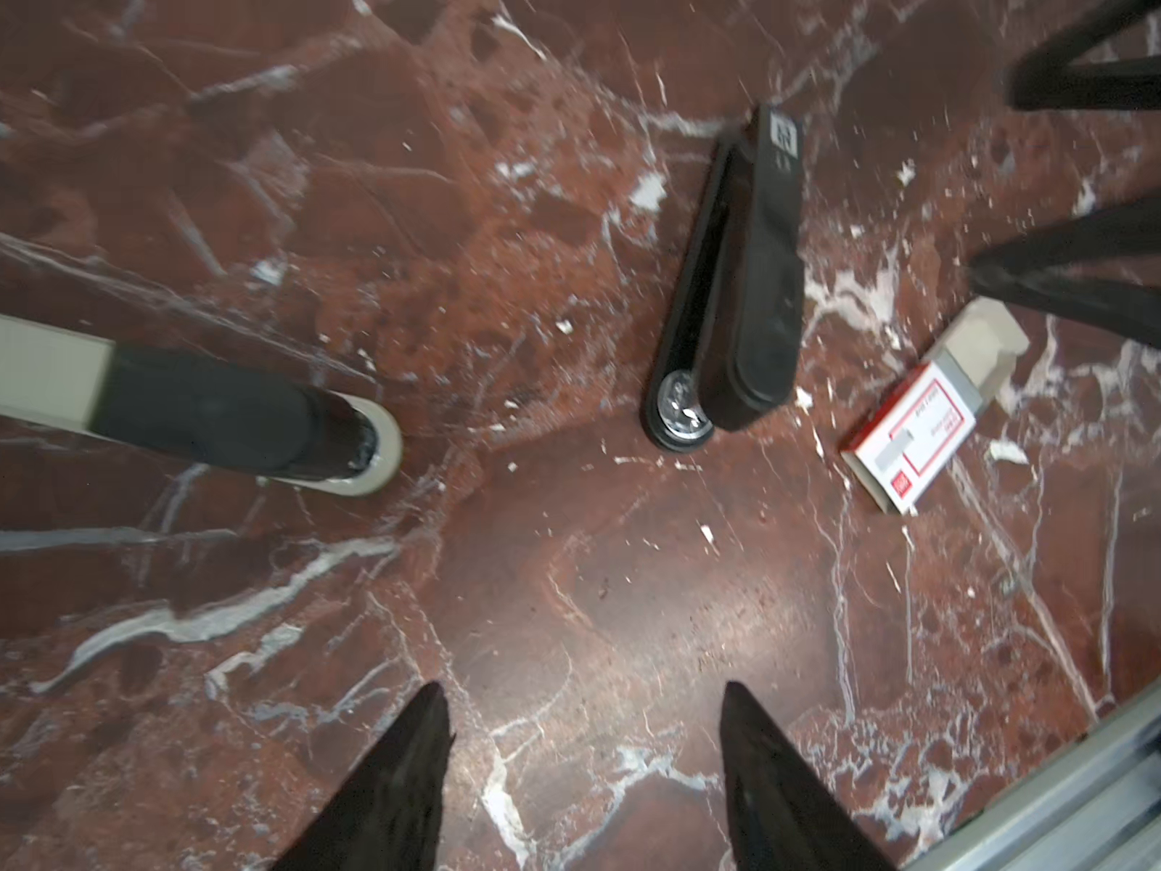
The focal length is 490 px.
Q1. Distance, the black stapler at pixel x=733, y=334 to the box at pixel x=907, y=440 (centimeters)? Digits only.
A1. 14.2

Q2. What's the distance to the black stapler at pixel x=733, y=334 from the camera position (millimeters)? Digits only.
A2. 171

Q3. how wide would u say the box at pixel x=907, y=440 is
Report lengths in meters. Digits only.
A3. 0.044

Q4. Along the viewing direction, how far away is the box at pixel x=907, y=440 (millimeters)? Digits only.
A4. 249

